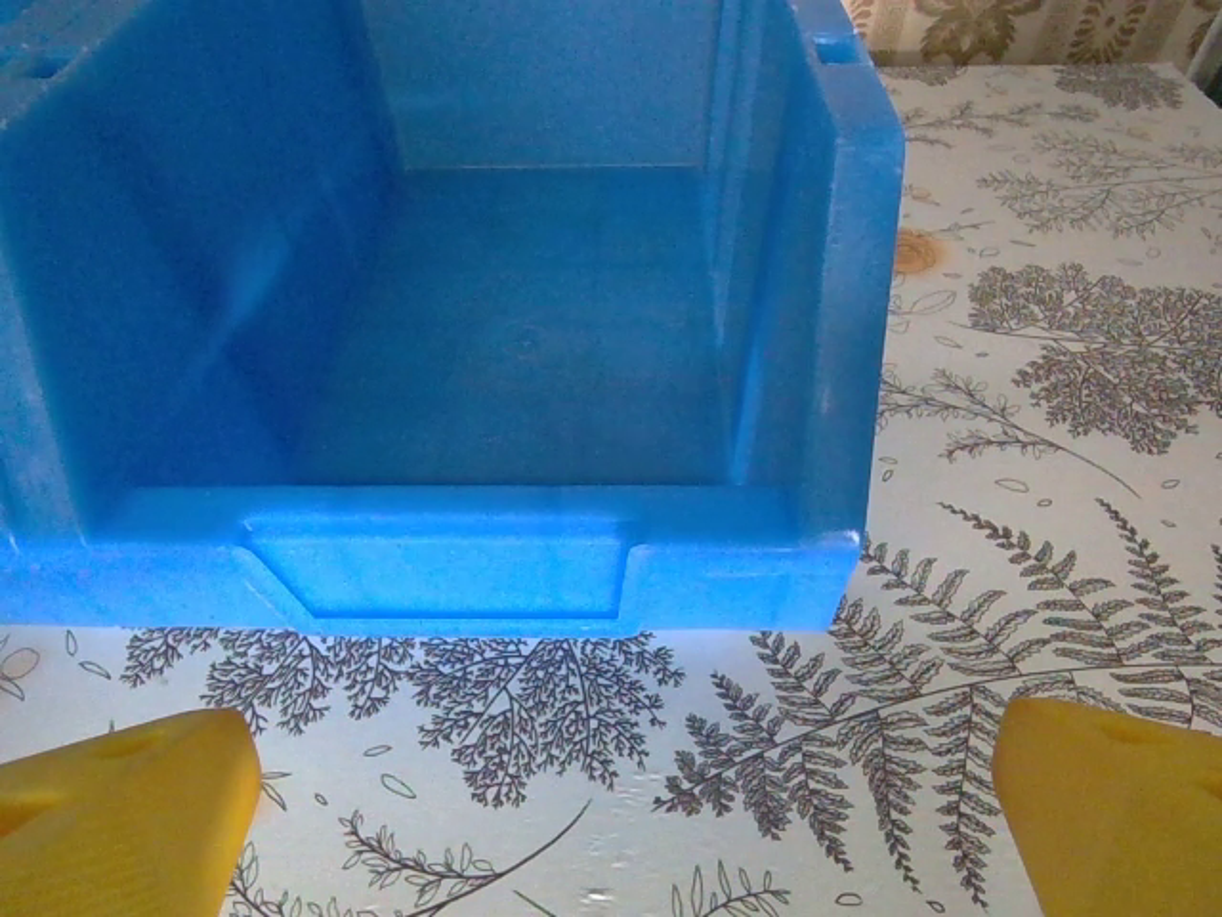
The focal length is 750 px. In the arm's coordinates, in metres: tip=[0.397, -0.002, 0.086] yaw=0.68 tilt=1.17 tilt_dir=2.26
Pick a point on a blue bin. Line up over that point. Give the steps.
Blue bin: pixel (478, 325)
Going straight down, the gripper lands at: (633, 880)
Offset right in the image ≈ -0.048 m
Offset up in the image ≈ 0.167 m
Image right, in the arm's axes = (cos(yaw), sin(yaw)) = (cos(0.68), sin(0.68)) = (0.778, 0.629)
Image up, in the arm's axes = (-sin(yaw), cos(yaw)) = (-0.629, 0.778)
Move = offset right × image right + offset up × image up = -0.048 × (0.778, 0.629) + 0.167 × (-0.629, 0.778) = (-0.142, 0.100) m
Target = tip + move = (0.397, -0.002) + (-0.142, 0.100) = (0.255, 0.098) m
Length of the move = √((-0.142)² + 0.100²) = 0.174 m
Already lined up (within 0.02 m)? 0.174 ≥ 0.02, so no
